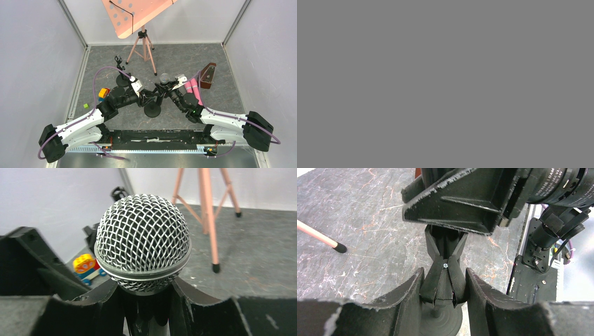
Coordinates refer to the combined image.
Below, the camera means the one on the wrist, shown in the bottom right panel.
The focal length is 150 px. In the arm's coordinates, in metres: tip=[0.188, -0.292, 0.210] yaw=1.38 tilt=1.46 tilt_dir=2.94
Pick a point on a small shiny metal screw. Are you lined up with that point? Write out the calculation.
Small shiny metal screw: at (445, 266)
Where the gripper would land, going straight down: (436, 313)
Error right in the picture ≈ -0.003 m
Error up in the picture ≈ -0.002 m
Picture right, in the arm's axes = (cos(yaw), sin(yaw)) = (cos(1.38), sin(1.38)) = (0.190, 0.982)
Picture up, in the arm's axes = (-sin(yaw), cos(yaw)) = (-0.982, 0.190)
Move = error right · picture right + error up · picture up = -0.003 · (0.190, 0.982) + (-0.002) · (-0.982, 0.190) = (0.001, -0.003) m
Goal = tip + move = (0.188, -0.292) + (0.001, -0.003) = (0.189, -0.295) m
Distance to move = √(0.001² + (-0.003)²) = 0.003 m
Lined up (within 0.02 m)? 0.003 < 0.02, so yes
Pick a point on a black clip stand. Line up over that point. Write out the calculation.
Black clip stand: at (447, 243)
Where the gripper would land, going straight down: (436, 313)
Error right in the picture ≈ 0.001 m
Error up in the picture ≈ 0.031 m
Picture right, in the arm's axes = (cos(yaw), sin(yaw)) = (cos(1.38), sin(1.38)) = (0.190, 0.982)
Picture up, in the arm's axes = (-sin(yaw), cos(yaw)) = (-0.982, 0.190)
Move = error right · picture right + error up · picture up = 0.001 · (0.190, 0.982) + 0.031 · (-0.982, 0.190) = (-0.030, 0.007) m
Goal = tip + move = (0.188, -0.292) + (-0.030, 0.007) = (0.158, -0.285) m
Distance to move = √((-0.030)² + 0.007²) = 0.031 m
Lined up before moving (within 0.02 m)? 0.031 ≥ 0.02, so no
